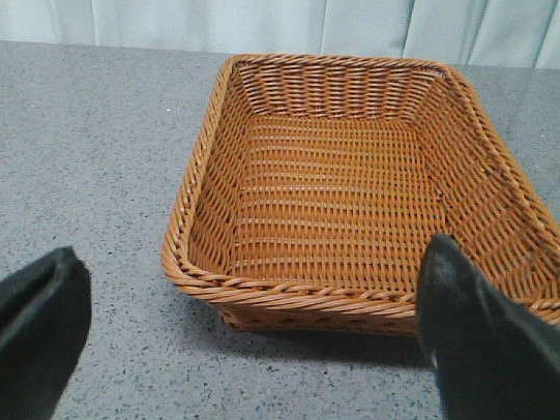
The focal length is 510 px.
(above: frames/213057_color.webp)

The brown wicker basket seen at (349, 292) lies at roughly 11 inches from the camera.
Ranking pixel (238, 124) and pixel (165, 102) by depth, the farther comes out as pixel (165, 102).
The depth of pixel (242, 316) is 12 inches.
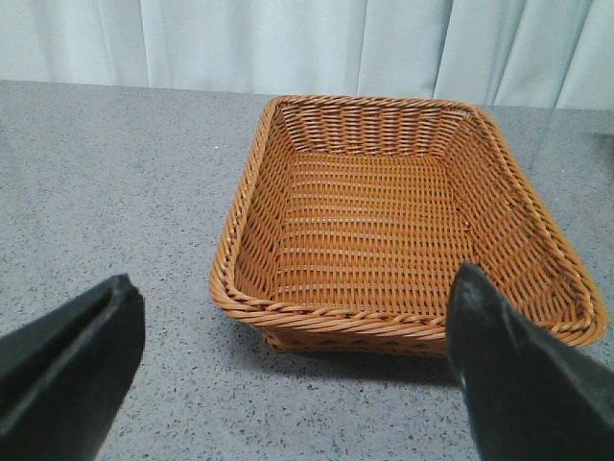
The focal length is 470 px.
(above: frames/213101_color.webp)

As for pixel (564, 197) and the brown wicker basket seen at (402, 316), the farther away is pixel (564, 197).
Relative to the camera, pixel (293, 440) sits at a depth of 11 inches.
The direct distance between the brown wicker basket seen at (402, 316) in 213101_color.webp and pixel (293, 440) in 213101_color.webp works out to 4 inches.
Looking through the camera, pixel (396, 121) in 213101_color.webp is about 21 inches away.
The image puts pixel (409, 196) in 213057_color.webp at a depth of 17 inches.
